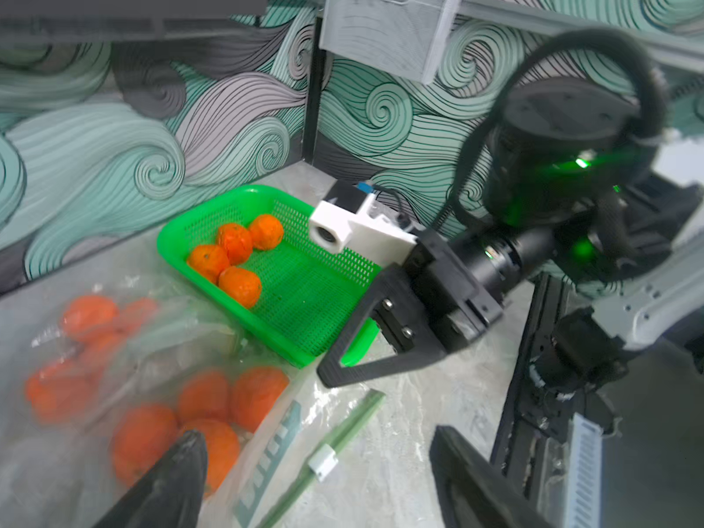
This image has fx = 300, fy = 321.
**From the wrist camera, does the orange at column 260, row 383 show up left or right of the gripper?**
left

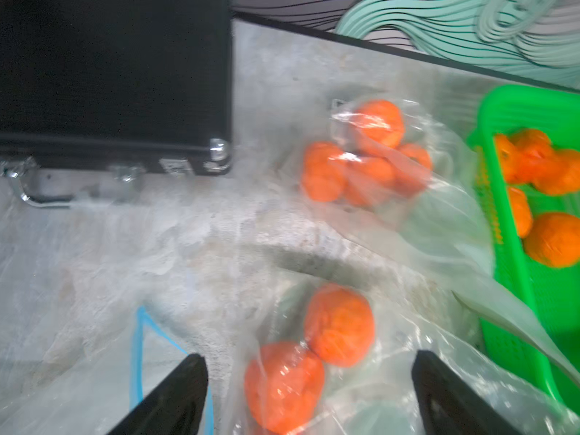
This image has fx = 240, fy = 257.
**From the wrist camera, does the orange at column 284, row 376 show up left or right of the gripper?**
left

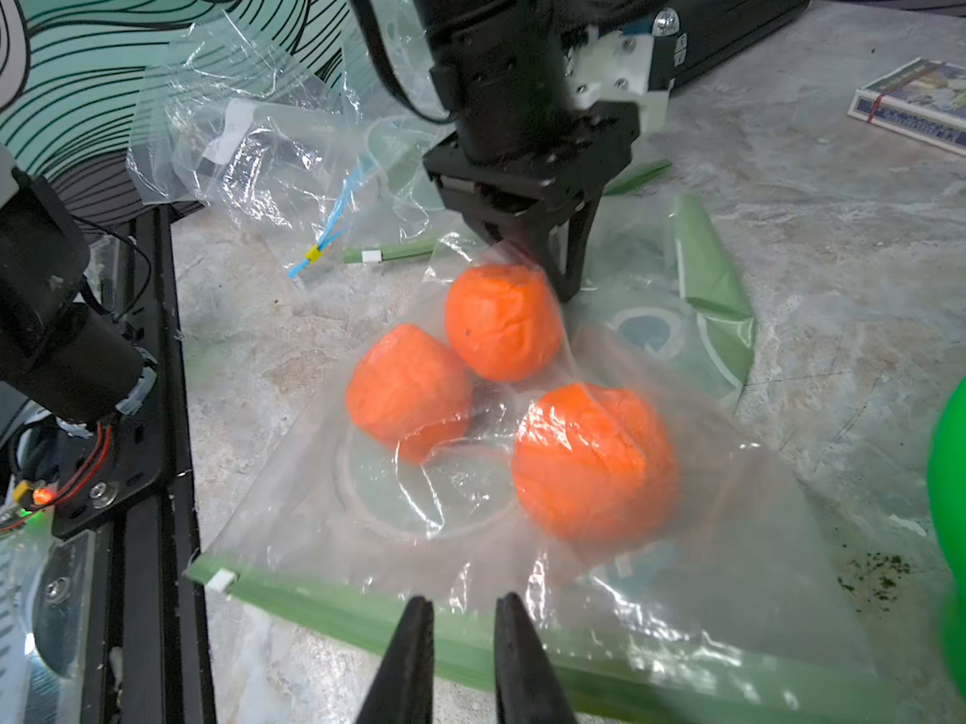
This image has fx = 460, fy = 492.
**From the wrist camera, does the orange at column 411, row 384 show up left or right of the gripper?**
left

